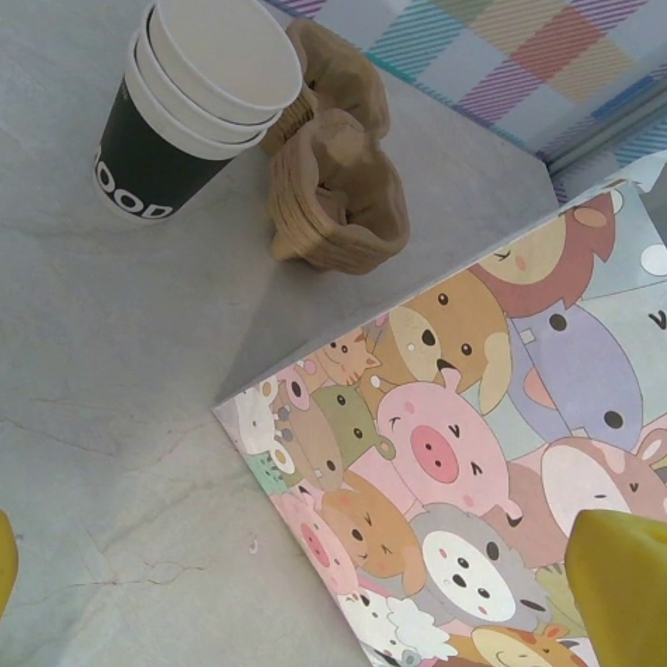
> Is the cartoon-printed paper bag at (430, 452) inside 11 inches of the manipulator's finger tips? Write 1 for yes and 0 for no.
1
> Is the apparent white cup at (228, 55) inside 5 inches of the manipulator's finger tips? Write 1 for yes and 0 for no.
0
